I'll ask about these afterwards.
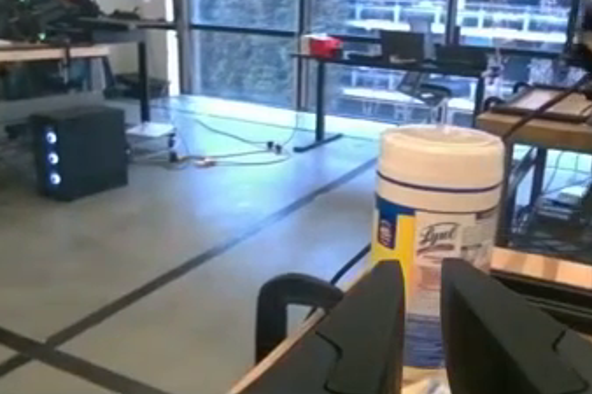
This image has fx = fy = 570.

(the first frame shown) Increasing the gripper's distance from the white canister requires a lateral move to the left.
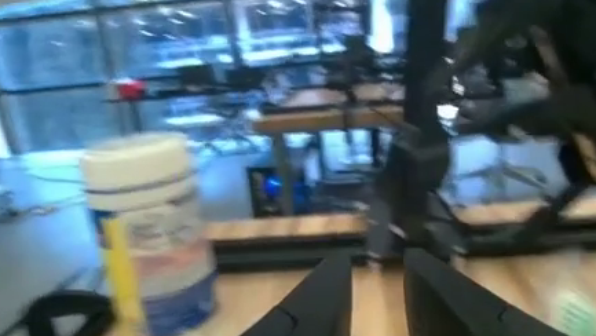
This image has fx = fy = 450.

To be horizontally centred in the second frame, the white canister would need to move right.
